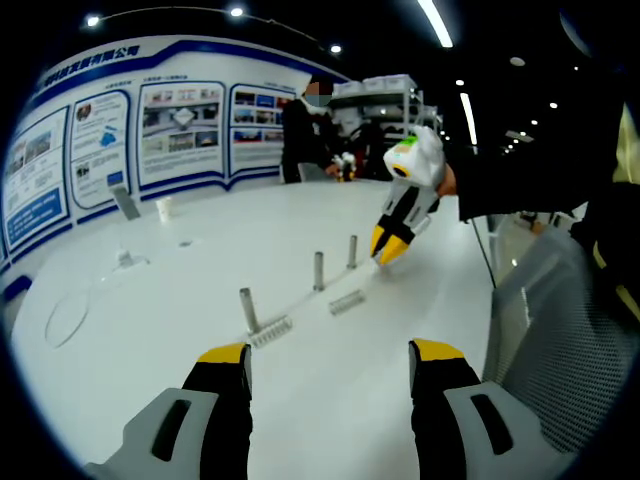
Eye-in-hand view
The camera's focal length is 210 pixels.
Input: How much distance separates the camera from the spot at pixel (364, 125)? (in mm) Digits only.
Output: 2282
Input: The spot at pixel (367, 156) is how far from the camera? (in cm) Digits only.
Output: 236.6
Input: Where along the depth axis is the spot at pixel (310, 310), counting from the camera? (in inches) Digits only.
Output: 10.5
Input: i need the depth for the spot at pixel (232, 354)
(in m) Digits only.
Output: 0.086
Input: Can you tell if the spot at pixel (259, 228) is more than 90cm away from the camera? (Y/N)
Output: N
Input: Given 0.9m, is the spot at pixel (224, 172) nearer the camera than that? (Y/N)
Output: N
